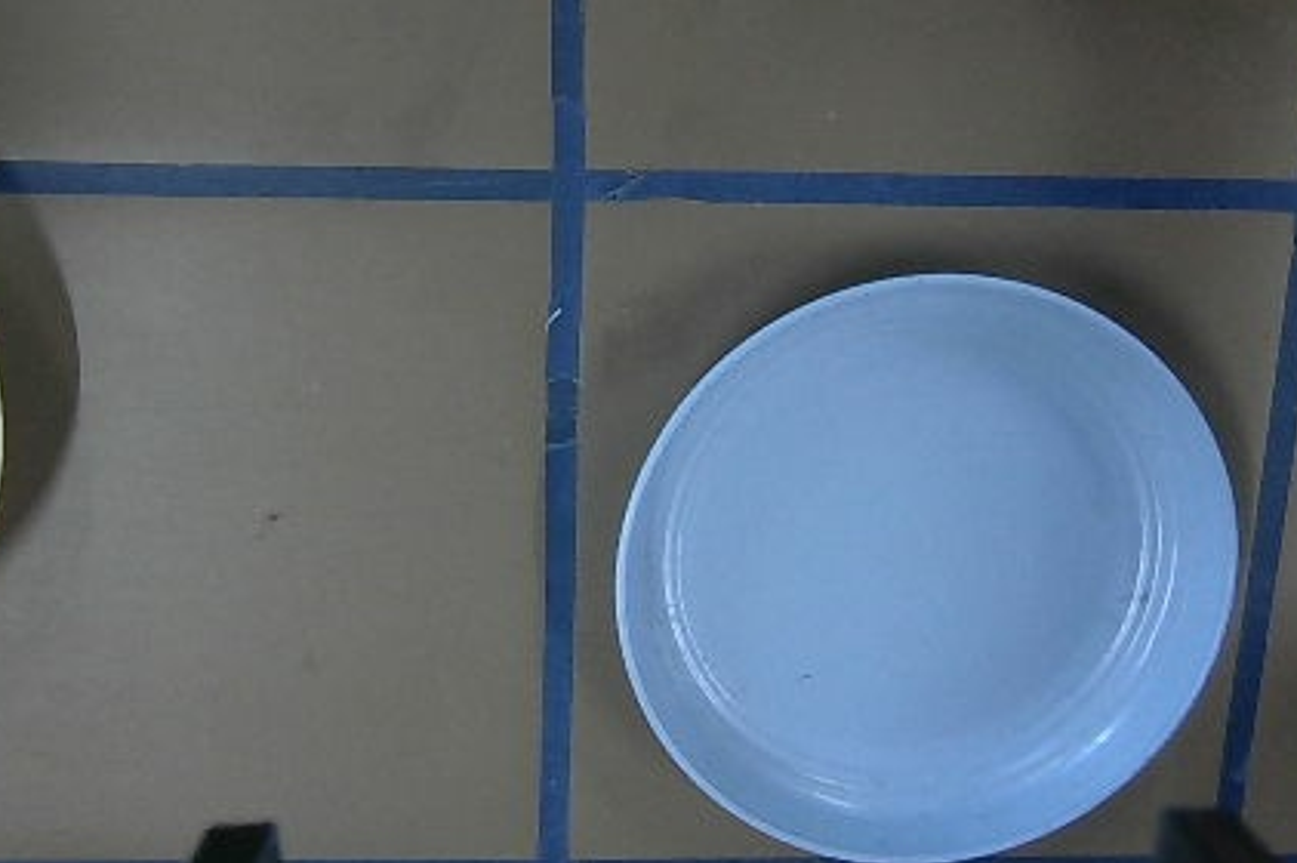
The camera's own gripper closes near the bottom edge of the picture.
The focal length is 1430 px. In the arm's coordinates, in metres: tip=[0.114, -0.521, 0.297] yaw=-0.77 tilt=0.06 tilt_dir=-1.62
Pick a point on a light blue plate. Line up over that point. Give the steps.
Light blue plate: at (928, 568)
Going straight down, the gripper lands at: (604, 364)
Error right in the image ≈ 0.107 m
Error up in the image ≈ -0.073 m
Image right, in the arm's axes = (cos(yaw), sin(yaw)) = (cos(-0.77), sin(-0.77)) = (0.718, -0.696)
Image up, in the arm's axes = (-sin(yaw), cos(yaw)) = (0.696, 0.718)
Move = error right × image right + error up × image up = 0.107 × (0.718, -0.696) + (-0.073) × (0.696, 0.718) = (0.026, -0.127) m
New position = tip + move = (0.114, -0.521) + (0.026, -0.127) = (0.140, -0.648) m
Distance to move = √(0.026² + (-0.127)²) = 0.130 m
Lined up already (within 0.02 m)? 0.130 ≥ 0.02, so no
